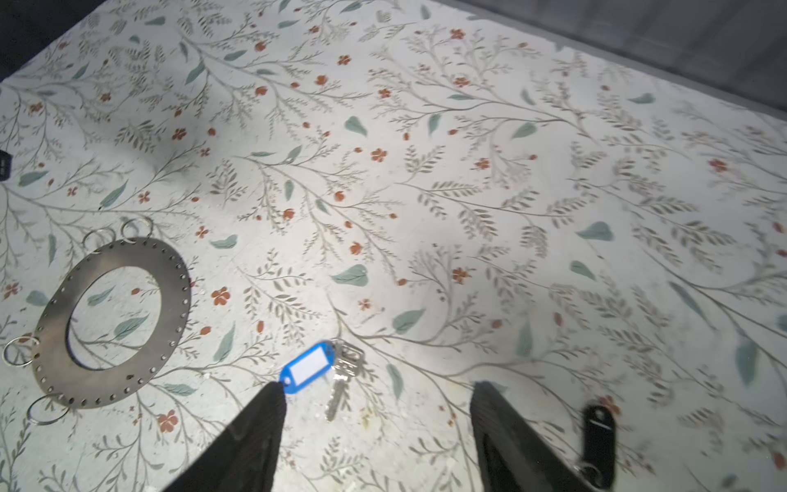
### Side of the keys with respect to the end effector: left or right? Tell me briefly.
My answer: left.

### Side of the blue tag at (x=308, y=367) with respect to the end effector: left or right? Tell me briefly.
My answer: left.

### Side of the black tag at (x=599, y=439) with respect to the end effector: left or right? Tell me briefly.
My answer: right.

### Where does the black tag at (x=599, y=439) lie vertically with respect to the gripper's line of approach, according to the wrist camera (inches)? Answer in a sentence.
That's 4.7 inches down, gripper frame.

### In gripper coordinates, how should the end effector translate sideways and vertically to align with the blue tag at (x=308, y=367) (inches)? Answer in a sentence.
The gripper should go 2.2 inches left and 3.9 inches down.

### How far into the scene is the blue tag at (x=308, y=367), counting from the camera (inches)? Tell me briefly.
Estimated at 8.8 inches.

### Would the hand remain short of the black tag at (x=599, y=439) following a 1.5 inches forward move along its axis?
yes

